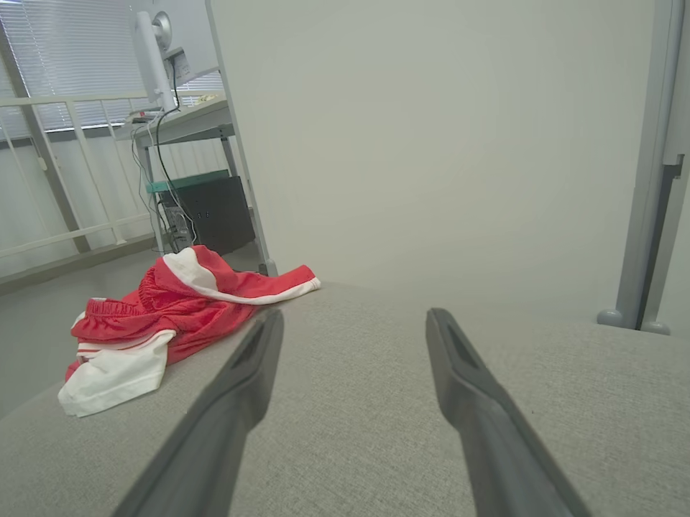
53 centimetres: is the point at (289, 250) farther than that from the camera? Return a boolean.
true
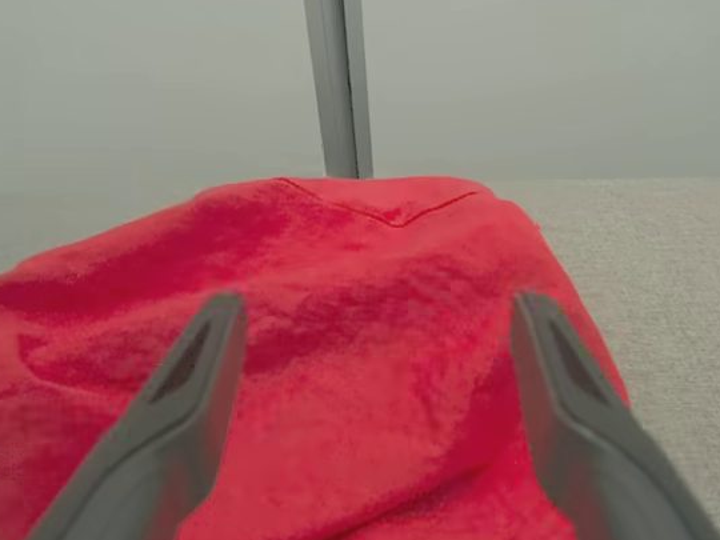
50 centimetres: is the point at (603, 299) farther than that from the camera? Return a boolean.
false
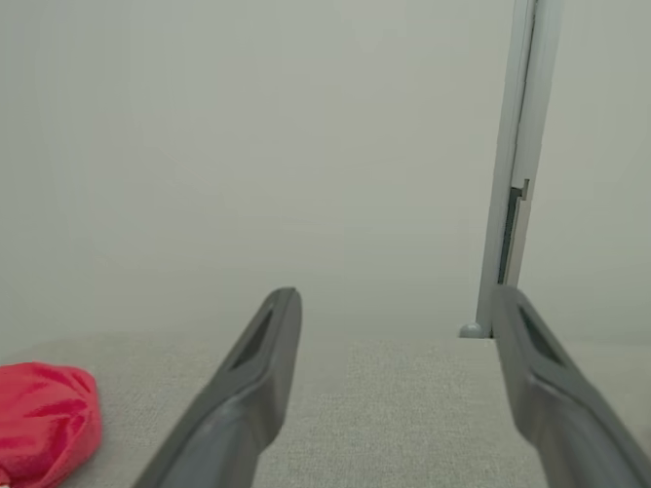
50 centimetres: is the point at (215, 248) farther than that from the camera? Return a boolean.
true
